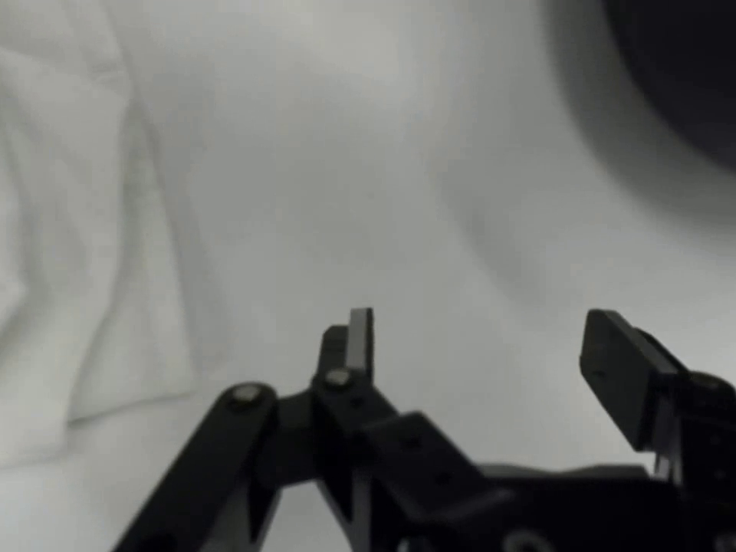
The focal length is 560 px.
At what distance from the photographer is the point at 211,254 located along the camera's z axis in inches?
9.43

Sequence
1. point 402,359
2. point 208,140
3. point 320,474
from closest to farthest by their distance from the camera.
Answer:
1. point 320,474
2. point 208,140
3. point 402,359

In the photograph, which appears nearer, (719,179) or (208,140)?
(208,140)

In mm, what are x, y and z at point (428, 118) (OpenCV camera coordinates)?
(26, -68, 241)

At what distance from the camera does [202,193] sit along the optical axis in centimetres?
23.4

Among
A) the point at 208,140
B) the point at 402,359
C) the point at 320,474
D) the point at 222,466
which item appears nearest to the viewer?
the point at 222,466

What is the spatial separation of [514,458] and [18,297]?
23.6 cm

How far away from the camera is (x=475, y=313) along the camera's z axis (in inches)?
10.40

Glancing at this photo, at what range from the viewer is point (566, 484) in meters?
0.10

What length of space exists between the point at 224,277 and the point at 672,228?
212mm

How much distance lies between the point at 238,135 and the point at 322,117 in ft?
0.12

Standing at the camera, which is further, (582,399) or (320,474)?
(582,399)

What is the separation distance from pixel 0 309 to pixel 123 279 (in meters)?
0.05

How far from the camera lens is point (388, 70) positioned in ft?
0.77

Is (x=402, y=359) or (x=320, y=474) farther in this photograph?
(x=402, y=359)

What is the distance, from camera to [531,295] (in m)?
0.27

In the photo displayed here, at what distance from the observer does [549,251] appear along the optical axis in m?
0.26

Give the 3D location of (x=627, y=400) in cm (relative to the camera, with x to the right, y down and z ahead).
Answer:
(6.7, 3.2, 14.4)

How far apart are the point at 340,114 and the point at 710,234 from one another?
18.9 centimetres

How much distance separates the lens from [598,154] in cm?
25.6

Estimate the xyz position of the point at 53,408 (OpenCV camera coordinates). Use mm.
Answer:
(-129, 54, 233)

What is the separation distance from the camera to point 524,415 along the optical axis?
0.28 metres

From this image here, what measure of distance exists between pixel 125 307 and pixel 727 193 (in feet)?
0.93
